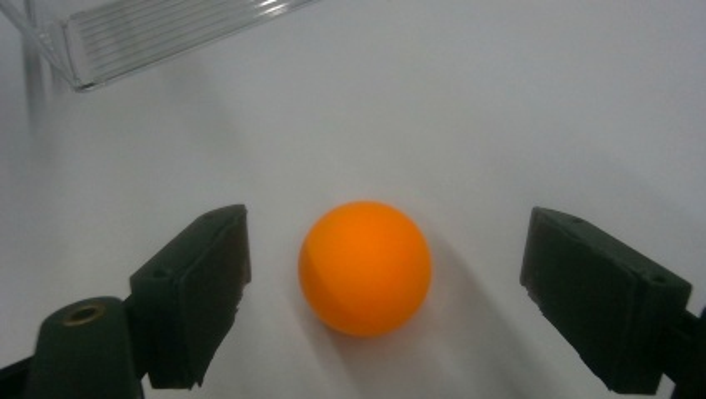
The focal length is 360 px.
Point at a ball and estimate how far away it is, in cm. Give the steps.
Pixel: (363, 268)
Endpoints: (365, 201), (365, 336)
Size in the image = 336 - 201 = 135 px
Actual size ~ 3.8 cm
Distance from the camera = focal length * actual size / size in the image = 360 * 3.8 / 135 = 10.1 cm
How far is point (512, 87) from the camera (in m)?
0.18
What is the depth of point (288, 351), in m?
0.12
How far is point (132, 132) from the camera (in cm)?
18.3
